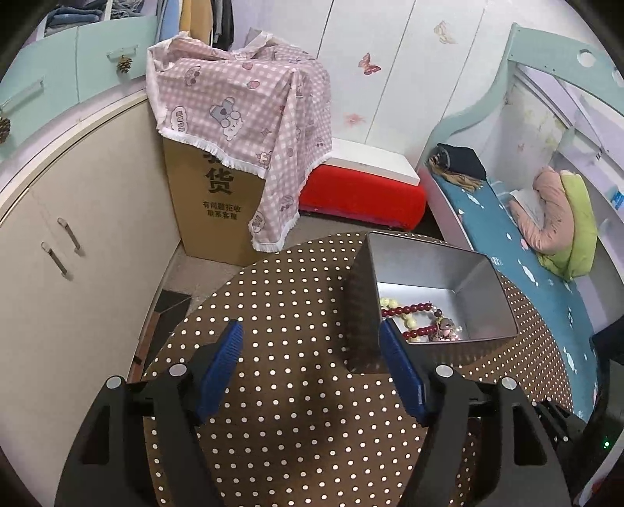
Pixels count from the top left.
**What distance is pixel (x=245, y=412) from the camera at?**
5.7 in

**depth from camera for pixel (x=144, y=317)**
29.9 in

**Could you estimate how far pixel (x=199, y=377) is from the camera?**
2.8 in

**What's the camera depth reading for pixel (x=332, y=197)?**
48.4 in

**What distance separates pixel (x=277, y=442) from the camera?**
5.3 in

